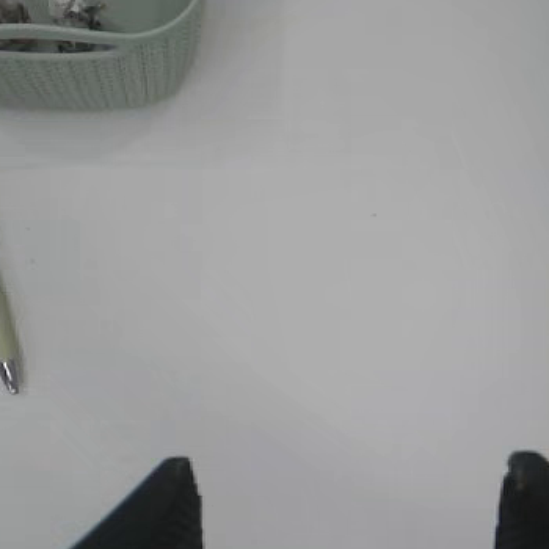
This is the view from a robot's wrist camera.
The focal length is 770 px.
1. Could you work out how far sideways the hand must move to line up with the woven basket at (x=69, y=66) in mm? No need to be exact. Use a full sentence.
Taken left-right from the claw, the woven basket at (x=69, y=66) is located 123 mm to the left.
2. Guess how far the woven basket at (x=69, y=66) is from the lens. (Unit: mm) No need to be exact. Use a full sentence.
Relative to the camera, the woven basket at (x=69, y=66) sits at a depth of 360 mm.
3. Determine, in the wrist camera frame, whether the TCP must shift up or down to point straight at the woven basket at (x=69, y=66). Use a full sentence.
To be aimed dead at the woven basket at (x=69, y=66), I should move in my camera view up.
